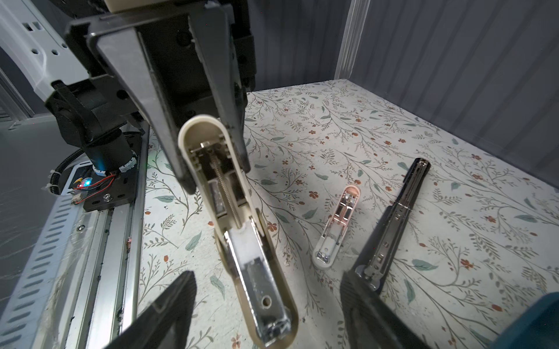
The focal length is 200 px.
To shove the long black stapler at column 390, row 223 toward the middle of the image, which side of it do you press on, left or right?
right
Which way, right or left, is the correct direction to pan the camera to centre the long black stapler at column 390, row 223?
right
